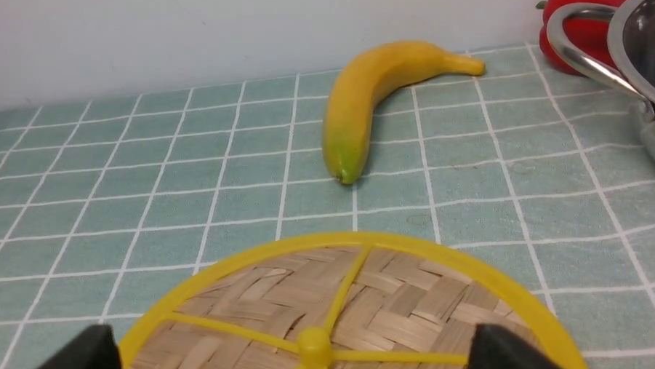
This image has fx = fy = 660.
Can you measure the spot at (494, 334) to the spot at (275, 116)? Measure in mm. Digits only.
386
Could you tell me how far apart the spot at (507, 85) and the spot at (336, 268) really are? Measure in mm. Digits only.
226
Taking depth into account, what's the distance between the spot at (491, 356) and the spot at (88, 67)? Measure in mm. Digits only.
499
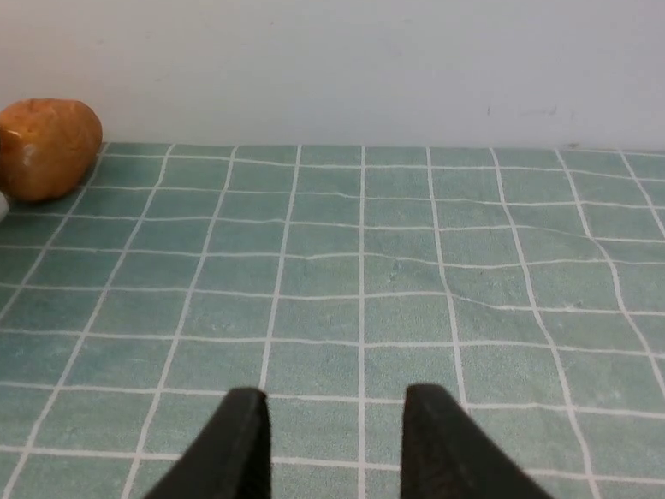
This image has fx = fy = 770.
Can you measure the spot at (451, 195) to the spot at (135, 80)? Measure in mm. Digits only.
250
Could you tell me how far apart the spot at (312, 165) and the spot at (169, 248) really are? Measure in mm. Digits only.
143
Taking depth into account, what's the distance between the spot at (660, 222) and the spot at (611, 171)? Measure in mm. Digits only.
72
